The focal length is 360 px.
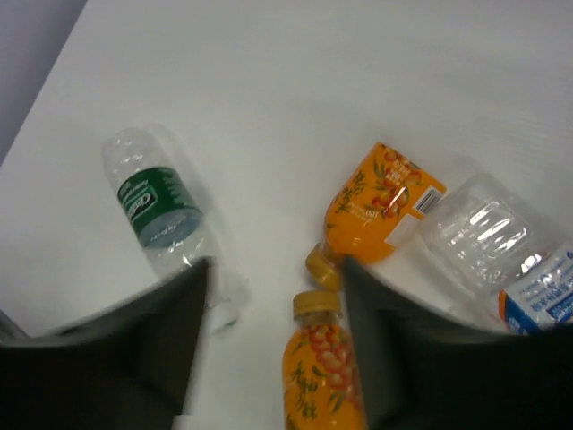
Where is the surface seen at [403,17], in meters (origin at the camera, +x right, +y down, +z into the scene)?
(0.113, -0.197, 0.344)

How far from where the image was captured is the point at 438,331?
72mm

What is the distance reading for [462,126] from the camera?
30.4 centimetres

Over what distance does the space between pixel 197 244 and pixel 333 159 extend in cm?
15.7

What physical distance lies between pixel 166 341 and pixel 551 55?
1.184 feet

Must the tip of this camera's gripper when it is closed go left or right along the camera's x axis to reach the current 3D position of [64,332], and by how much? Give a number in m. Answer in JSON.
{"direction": "left", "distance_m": 0.041}

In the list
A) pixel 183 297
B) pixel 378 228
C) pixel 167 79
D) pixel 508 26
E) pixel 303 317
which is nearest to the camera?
pixel 183 297

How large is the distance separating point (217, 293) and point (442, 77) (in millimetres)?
292

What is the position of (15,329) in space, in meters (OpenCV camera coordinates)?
(-0.328, 0.134, 0.420)

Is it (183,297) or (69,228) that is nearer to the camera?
(183,297)

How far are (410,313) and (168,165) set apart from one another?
12.96 inches

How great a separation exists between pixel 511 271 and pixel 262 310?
202 millimetres

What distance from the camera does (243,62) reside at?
0.396 meters

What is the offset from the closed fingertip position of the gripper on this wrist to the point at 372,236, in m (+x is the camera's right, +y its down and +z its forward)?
(0.066, -0.005, 0.103)

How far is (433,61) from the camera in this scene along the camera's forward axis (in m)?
0.324

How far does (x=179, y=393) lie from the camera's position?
0.123 m

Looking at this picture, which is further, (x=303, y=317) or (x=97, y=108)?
(x=97, y=108)

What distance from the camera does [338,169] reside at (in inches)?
13.06

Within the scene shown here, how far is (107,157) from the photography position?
360 mm

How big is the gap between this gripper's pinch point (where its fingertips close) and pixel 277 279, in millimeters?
183

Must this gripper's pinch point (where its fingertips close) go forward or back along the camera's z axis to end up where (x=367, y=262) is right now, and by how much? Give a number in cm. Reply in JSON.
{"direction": "forward", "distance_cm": 11.9}

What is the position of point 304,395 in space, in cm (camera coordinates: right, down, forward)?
(1.1, 12.0, 23.7)

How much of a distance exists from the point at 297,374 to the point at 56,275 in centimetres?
33.4

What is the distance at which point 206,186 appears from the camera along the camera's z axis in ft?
1.233

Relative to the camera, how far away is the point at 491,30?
0.313m

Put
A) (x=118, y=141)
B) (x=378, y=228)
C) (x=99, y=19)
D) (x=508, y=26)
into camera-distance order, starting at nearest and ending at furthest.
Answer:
(x=378, y=228), (x=508, y=26), (x=118, y=141), (x=99, y=19)
